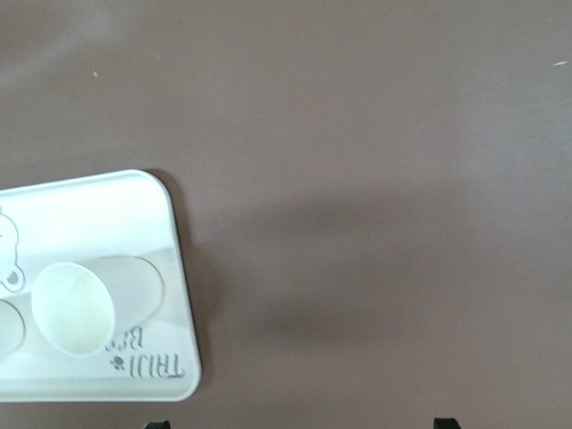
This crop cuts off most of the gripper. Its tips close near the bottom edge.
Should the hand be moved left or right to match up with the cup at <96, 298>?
left
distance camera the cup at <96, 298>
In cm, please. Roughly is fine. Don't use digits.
thirty-six centimetres
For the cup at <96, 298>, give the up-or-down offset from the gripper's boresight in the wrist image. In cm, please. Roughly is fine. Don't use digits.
up by one centimetre
